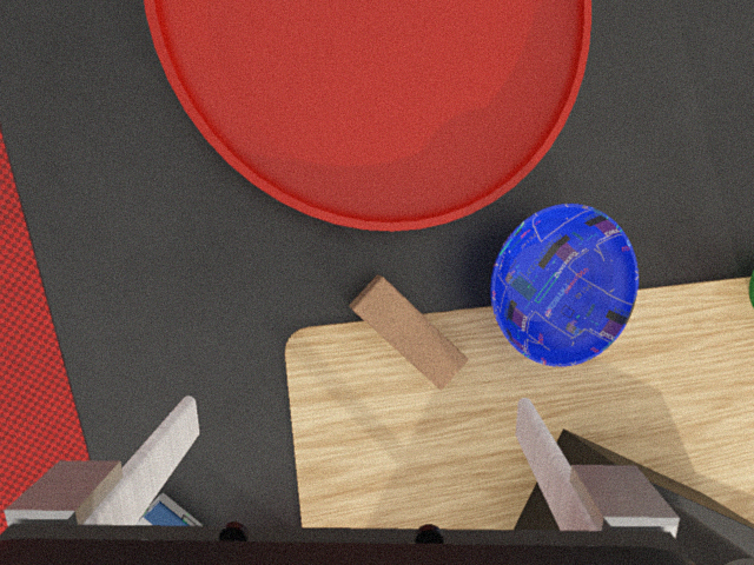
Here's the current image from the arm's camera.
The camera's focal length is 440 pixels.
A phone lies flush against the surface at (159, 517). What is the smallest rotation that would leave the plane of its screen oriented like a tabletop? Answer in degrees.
0°
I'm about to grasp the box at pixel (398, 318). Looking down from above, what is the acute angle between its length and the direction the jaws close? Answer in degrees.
44°
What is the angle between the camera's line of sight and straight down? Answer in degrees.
13°
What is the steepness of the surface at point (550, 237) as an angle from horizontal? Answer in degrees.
40°
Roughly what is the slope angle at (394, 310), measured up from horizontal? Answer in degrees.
0°
